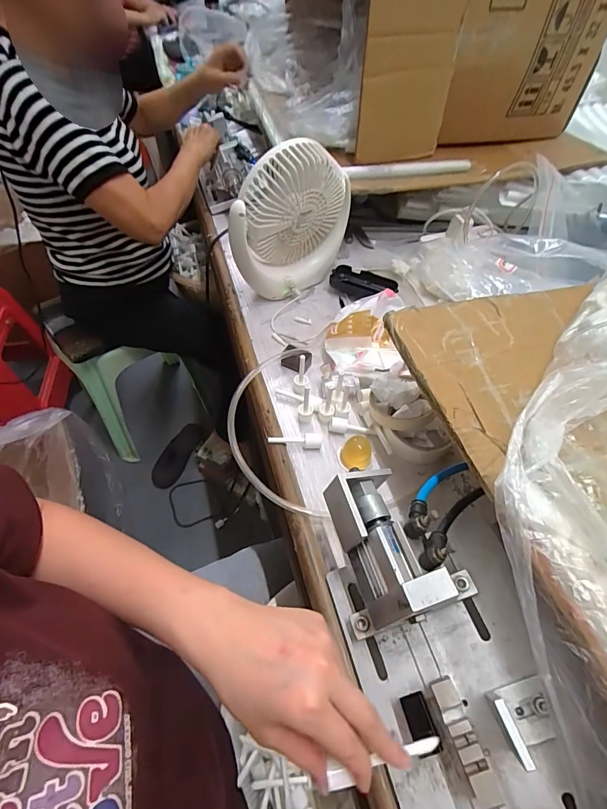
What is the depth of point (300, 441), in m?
0.471
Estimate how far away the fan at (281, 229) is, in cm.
59.3
